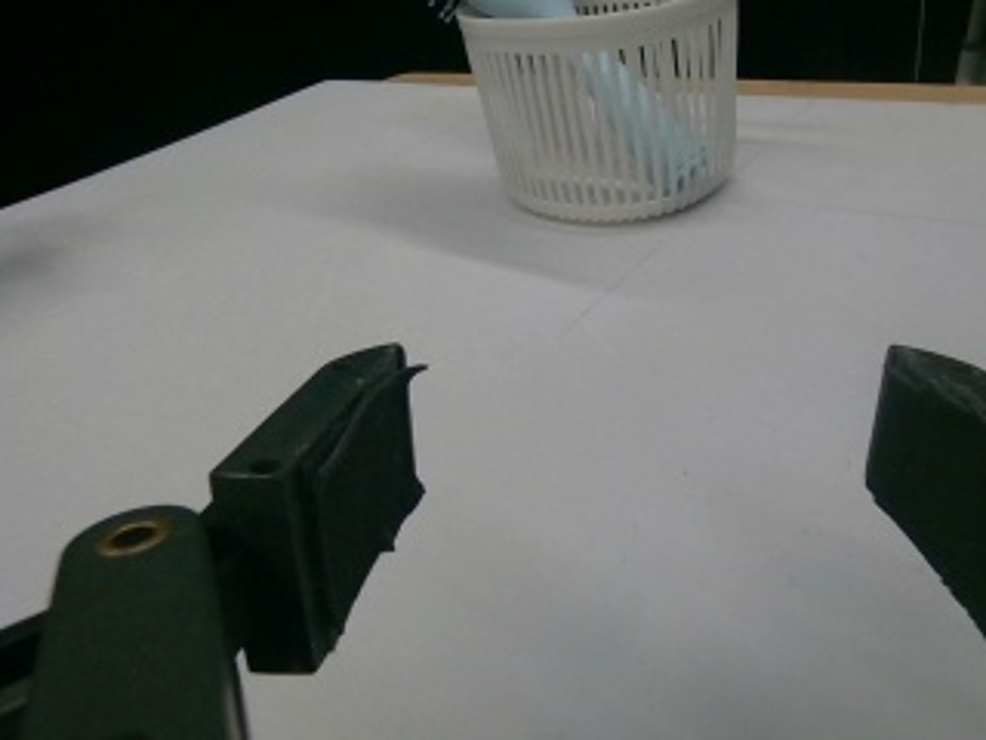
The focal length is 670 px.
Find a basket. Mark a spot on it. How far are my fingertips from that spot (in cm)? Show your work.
Where the fingertips would meet: pixel (640, 408), depth ~ 11.2 cm
Basket: pixel (605, 84), depth ~ 28.5 cm
Ahead = object depth - fingertip depth = 28.5 - 11.2 = 17.3 cm
Right of the fingertips ~ -0.1 cm
Down from the fingertips ~ -12.8 cm
Straight-line distance = sqrt(ahead**2 + right**2 + down**2) = sqrt(17.3**2 + (-0.1)**2 + (-12.8)**2) = 21.5 cm
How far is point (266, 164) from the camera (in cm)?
48.5
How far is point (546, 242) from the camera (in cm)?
32.0
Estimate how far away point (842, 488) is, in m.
0.180
